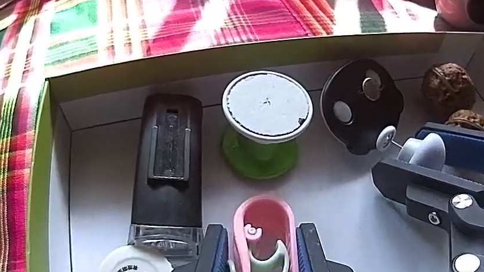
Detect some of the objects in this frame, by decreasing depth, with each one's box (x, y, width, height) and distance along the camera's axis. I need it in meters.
1. black plastic disc: [320, 59, 84, 96]; 0.152 m
2. green and white stand: [222, 71, 91, 109]; 0.131 m

